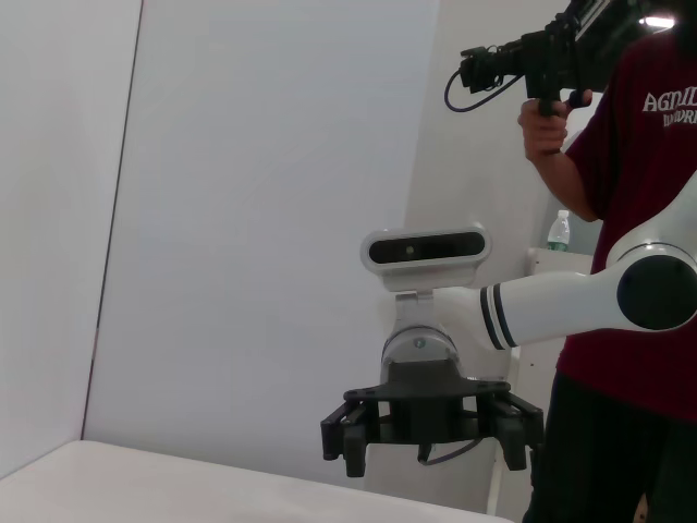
* **pixel x=23, y=220 distance to camera (meters):** 0.716
* **pixel x=48, y=95 distance to camera (meters):** 0.729
* **pixel x=606, y=180 distance to camera (meters):** 1.125
